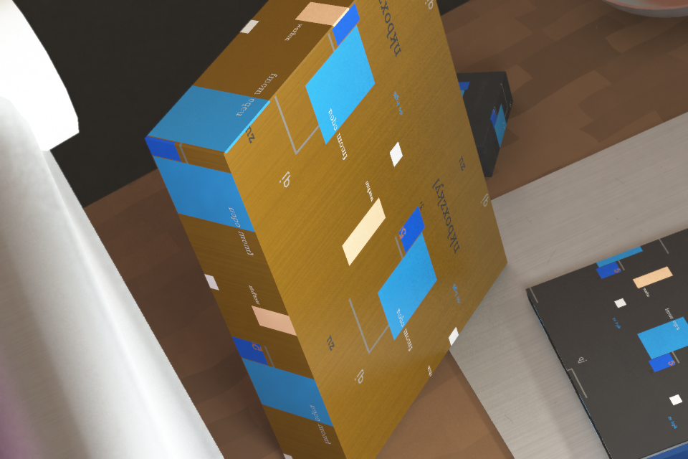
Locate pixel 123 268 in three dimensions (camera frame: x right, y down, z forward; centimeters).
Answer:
(-16.0, 2.8, 123.9)

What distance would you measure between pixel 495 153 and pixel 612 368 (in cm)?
23.6

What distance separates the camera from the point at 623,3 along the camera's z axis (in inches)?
51.07

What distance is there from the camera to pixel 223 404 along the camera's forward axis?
1.112 m

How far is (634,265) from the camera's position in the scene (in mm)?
1090

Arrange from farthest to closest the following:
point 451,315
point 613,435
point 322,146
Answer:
point 451,315, point 613,435, point 322,146

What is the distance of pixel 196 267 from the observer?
121.9 centimetres

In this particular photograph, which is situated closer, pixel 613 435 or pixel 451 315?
pixel 613 435

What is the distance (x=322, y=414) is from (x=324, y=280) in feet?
0.283

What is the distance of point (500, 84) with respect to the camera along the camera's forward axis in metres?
1.232

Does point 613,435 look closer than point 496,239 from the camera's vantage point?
Yes

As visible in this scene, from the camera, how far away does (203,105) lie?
0.891m

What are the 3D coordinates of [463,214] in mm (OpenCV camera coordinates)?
(75, -10, 1072)

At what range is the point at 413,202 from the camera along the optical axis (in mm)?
1018

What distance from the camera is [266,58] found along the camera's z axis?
90.7cm

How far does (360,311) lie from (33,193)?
1.256ft

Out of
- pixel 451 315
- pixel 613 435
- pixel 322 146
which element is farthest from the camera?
pixel 451 315

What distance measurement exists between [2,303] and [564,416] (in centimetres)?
51.0

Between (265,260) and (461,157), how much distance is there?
19.9 cm

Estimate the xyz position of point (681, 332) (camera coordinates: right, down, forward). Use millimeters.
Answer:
(206, 63, 1038)

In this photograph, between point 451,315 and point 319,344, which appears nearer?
point 319,344

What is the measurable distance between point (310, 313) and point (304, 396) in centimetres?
6.3

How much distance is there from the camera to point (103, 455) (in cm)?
54.4
